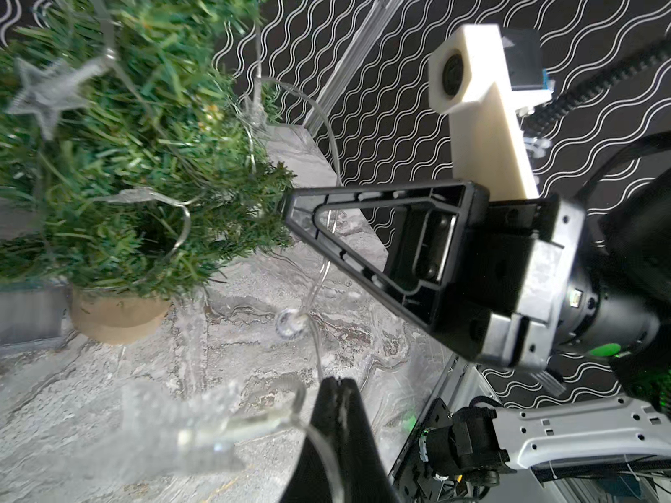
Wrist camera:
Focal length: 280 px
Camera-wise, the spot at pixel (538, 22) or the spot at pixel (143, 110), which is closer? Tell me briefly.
The spot at pixel (143, 110), it seems.
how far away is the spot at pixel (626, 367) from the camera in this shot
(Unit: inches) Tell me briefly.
Roughly 6.3 in from the viewpoint.
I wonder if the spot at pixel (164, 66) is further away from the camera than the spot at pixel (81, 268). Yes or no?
no
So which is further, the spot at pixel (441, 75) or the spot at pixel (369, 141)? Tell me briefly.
Probably the spot at pixel (369, 141).
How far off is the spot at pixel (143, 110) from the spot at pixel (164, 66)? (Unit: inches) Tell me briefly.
~1.0 in
